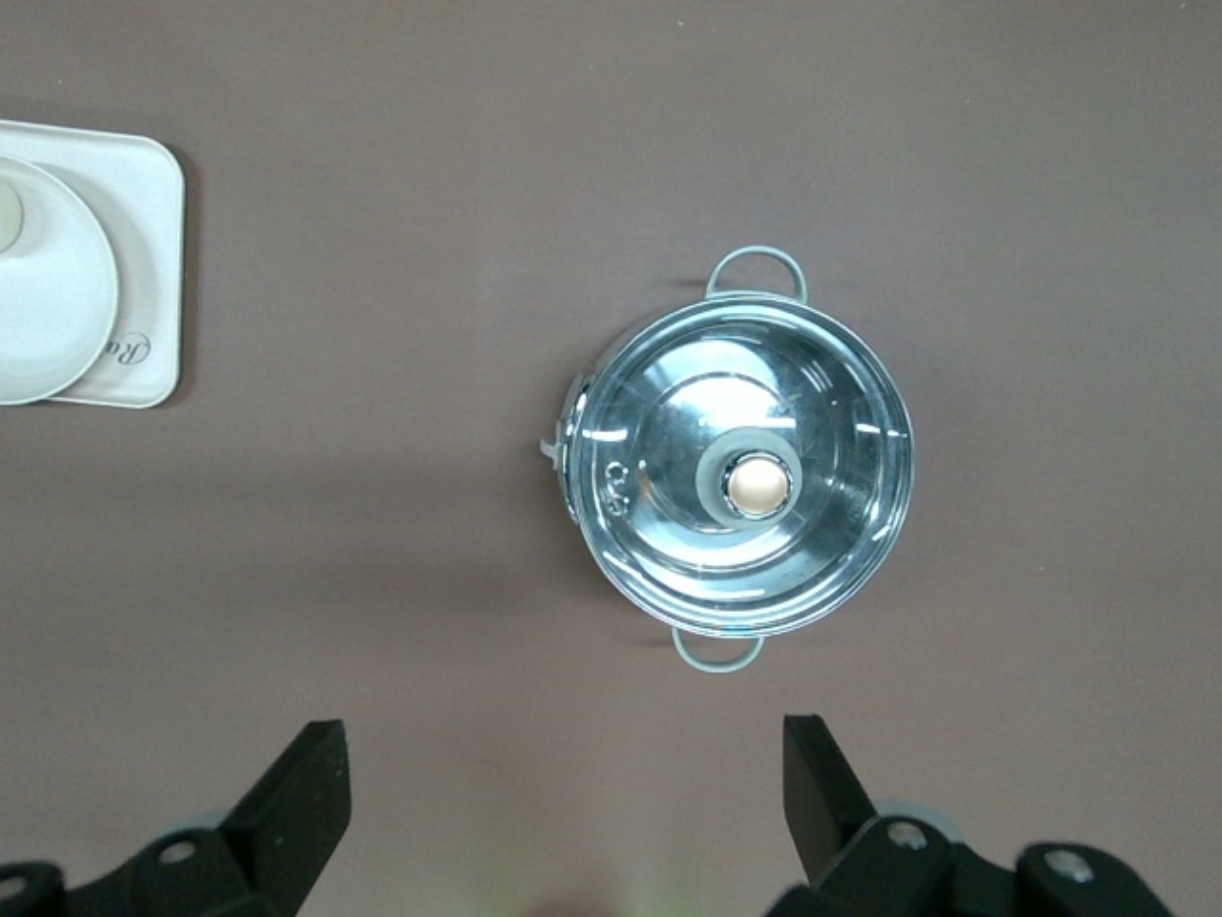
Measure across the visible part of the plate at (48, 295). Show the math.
True span ≈ 17.0 cm
Edges: (60, 182), (60, 390)
Apparent span = 390 - 182 = 208 px
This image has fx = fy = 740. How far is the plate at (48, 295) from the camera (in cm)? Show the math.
Distance from the camera = focal length · true span / apparent span = 740 · 17.0 / 208 = 60.5 cm
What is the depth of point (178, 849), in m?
0.103
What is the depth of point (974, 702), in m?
0.686
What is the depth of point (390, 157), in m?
0.607
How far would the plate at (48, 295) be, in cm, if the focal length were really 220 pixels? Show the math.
Distance from the camera = focal length · true span / apparent span = 220 · 17.0 / 208 = 18.0 cm
